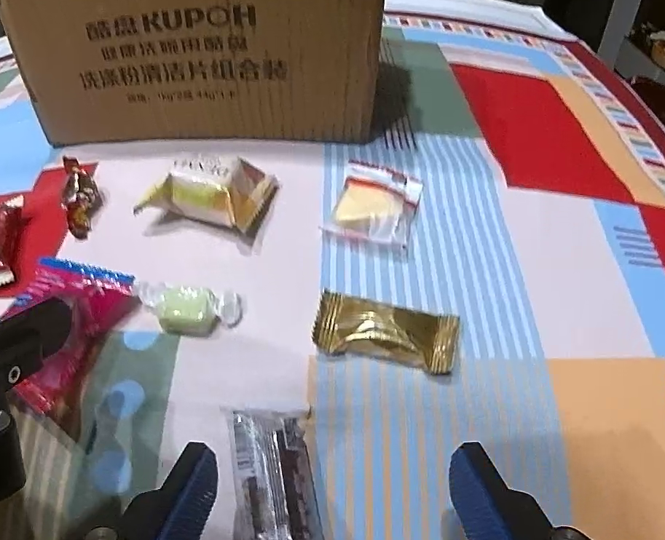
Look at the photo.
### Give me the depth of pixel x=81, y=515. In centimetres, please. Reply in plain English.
The camera sees pixel x=81, y=515 at a depth of 13.1 cm.

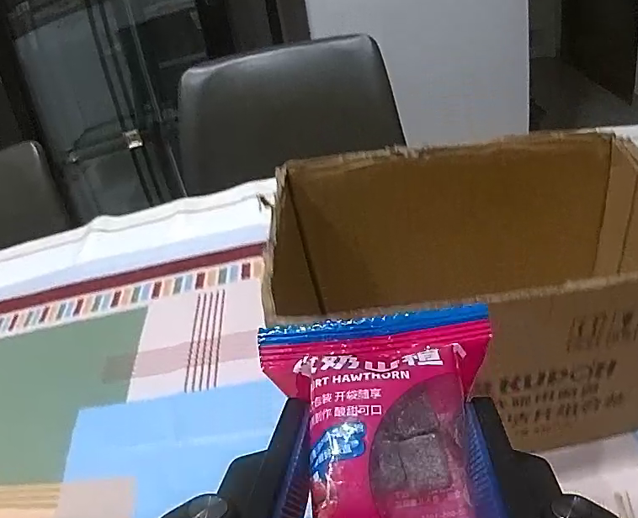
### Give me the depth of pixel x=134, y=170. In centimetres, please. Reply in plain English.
The camera sees pixel x=134, y=170 at a depth of 158.3 cm.

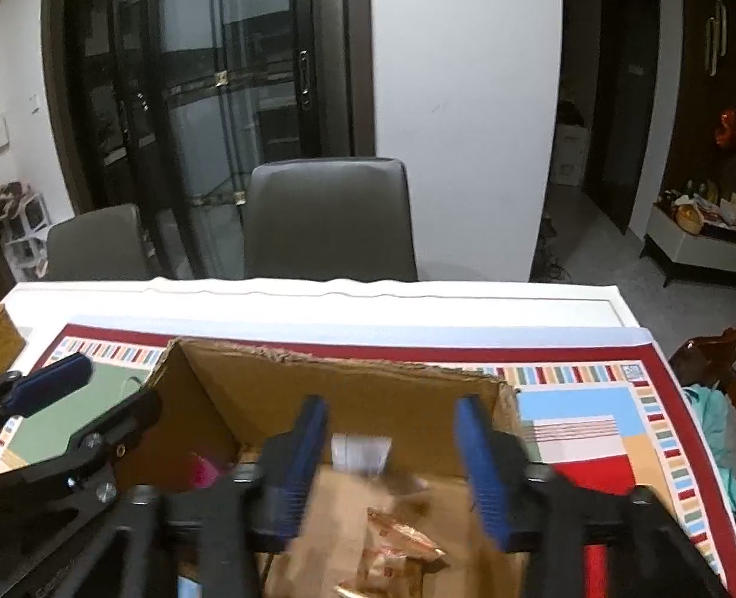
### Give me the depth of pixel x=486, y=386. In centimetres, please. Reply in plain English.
The camera sees pixel x=486, y=386 at a depth of 20.5 cm.

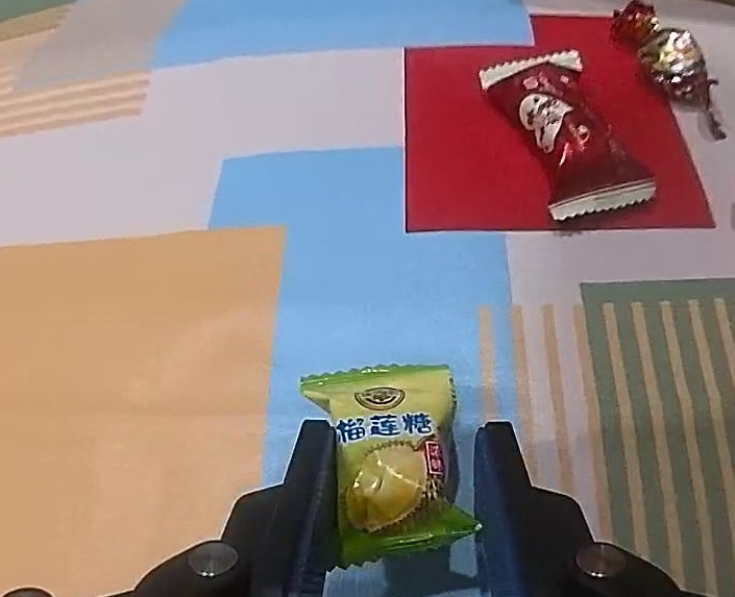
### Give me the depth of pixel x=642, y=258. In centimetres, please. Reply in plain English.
The camera sees pixel x=642, y=258 at a depth of 17.4 cm.

